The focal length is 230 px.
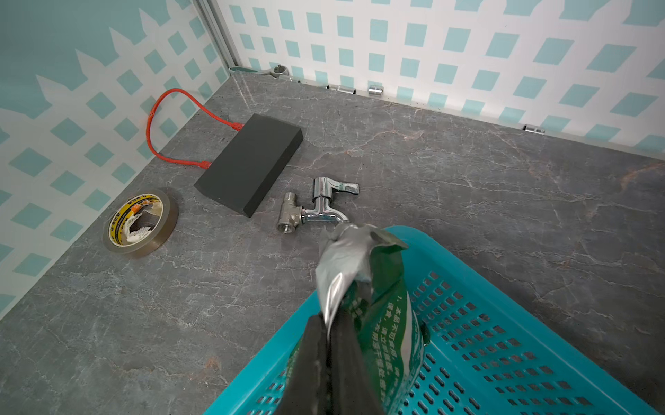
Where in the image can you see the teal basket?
(504, 324)

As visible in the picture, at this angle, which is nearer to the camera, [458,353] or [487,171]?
[458,353]

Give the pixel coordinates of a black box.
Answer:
(251, 161)

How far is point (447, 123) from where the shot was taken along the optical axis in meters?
0.385

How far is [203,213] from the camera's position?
35.9 centimetres

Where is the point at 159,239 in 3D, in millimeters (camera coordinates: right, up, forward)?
(-241, -52, 333)

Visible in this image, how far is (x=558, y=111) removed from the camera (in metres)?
0.359

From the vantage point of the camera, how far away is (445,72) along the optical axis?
1.270ft

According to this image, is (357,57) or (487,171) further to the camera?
(357,57)

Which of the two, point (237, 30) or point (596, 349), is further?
point (237, 30)

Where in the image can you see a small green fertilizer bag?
[387,305]

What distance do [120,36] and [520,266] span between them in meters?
0.659

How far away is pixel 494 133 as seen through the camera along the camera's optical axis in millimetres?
364

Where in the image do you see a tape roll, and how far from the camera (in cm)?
[141, 222], 35.1 cm

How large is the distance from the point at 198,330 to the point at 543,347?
0.324m

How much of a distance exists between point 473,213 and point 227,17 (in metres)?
0.583

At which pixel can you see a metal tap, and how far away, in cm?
(323, 215), 31.4 cm

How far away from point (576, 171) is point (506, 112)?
5.20 inches

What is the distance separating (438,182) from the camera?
336mm

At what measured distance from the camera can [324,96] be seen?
45.4cm

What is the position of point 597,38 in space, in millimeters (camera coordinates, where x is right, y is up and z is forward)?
(331, 185, 284)

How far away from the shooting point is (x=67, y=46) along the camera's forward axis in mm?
332
